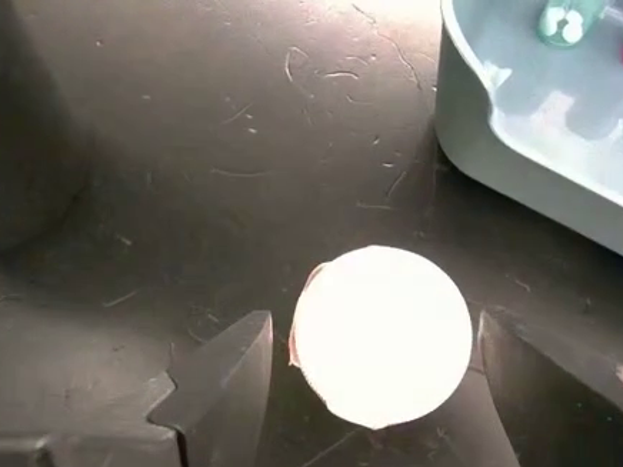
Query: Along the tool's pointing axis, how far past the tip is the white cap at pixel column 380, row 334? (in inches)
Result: 0.3 inches
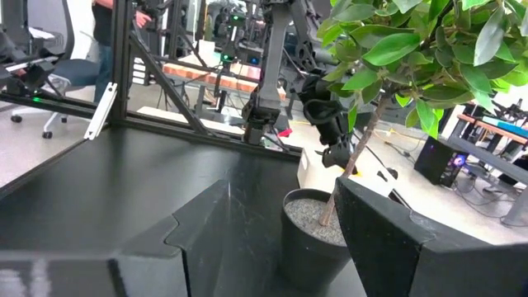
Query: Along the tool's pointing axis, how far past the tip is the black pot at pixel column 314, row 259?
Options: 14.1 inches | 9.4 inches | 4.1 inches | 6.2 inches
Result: 6.2 inches
